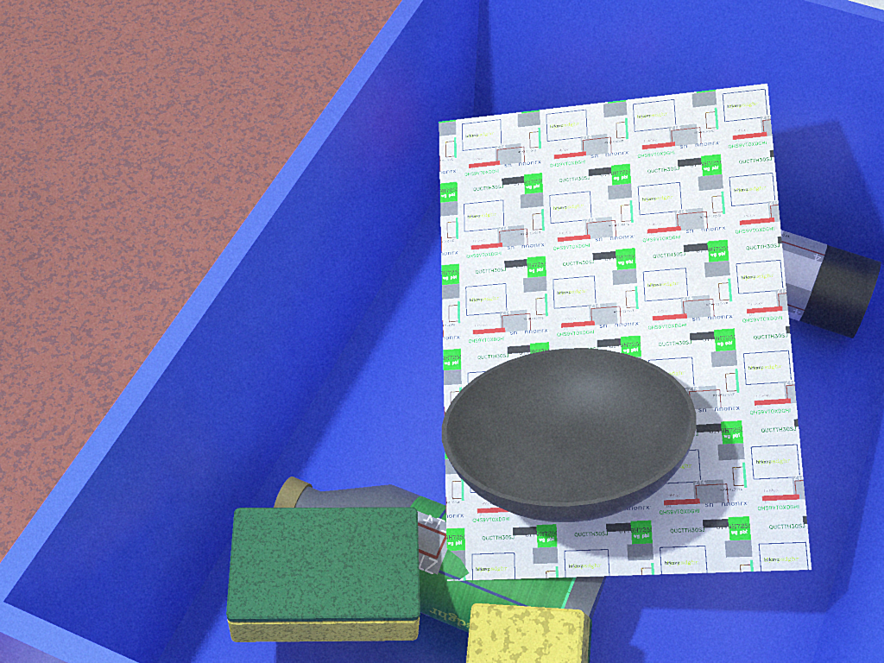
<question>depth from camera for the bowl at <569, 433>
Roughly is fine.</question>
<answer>About 0.74 m</answer>
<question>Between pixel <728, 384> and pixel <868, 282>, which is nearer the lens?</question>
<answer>Pixel <728, 384></answer>
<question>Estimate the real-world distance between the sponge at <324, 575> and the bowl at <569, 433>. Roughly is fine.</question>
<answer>About 0.17 m</answer>
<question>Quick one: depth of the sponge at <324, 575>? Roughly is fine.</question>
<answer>About 0.69 m</answer>
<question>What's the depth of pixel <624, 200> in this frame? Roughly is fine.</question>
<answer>About 0.77 m</answer>
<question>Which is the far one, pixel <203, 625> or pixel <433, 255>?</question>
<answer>Pixel <433, 255></answer>
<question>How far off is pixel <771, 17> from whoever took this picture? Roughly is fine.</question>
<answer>About 0.85 m</answer>
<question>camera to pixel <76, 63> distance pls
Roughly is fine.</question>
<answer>About 2.11 m</answer>
